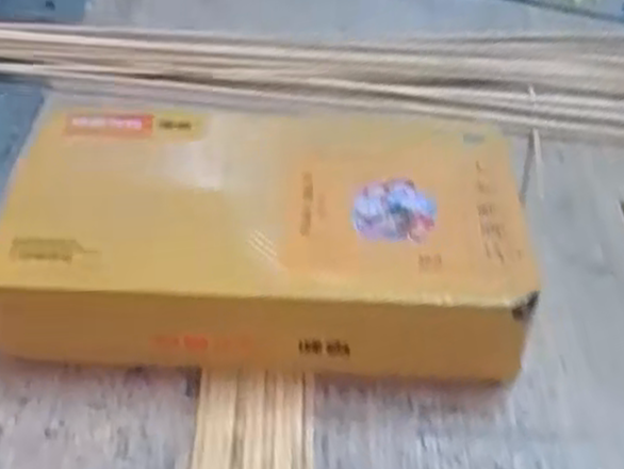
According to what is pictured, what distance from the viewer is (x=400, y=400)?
0.949ft

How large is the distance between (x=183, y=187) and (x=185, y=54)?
5.23 inches

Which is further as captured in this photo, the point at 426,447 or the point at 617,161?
the point at 617,161

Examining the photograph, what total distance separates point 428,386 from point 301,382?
43mm

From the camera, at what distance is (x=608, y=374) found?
0.986 ft

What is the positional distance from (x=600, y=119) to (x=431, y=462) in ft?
0.70

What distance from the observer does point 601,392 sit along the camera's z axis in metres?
0.29

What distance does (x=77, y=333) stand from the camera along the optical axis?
285mm

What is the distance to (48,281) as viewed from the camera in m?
0.28

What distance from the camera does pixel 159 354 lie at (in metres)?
0.29

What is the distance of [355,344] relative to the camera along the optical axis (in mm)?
283

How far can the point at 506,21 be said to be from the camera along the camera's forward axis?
1.589ft

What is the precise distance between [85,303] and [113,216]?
4.7 centimetres

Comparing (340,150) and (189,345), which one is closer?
(189,345)

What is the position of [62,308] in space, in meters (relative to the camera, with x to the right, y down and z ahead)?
(-0.081, 0.024, 0.277)

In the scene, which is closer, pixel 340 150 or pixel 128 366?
pixel 128 366

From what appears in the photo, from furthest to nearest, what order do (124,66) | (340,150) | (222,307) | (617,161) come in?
(124,66), (617,161), (340,150), (222,307)

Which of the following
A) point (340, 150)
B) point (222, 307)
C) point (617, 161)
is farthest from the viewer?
point (617, 161)

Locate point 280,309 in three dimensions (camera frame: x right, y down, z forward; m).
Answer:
(-0.010, 0.024, 0.274)

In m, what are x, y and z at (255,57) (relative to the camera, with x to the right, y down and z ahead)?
(-0.029, -0.090, 0.433)

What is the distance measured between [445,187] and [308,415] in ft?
0.31

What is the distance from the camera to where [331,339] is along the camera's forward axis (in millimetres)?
282

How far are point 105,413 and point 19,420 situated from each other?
2.8cm
